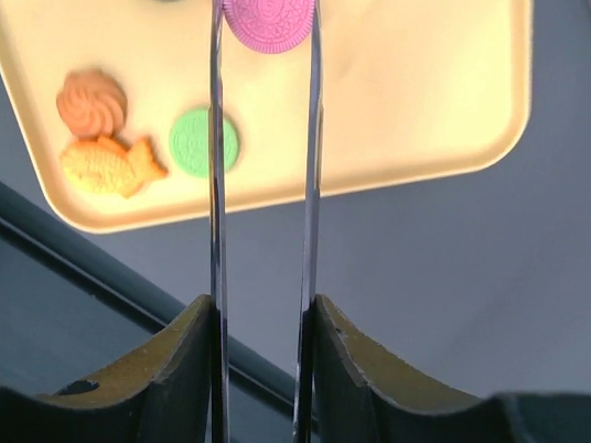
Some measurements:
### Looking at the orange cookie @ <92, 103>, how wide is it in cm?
4.1

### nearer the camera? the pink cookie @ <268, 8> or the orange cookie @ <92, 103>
pink cookie

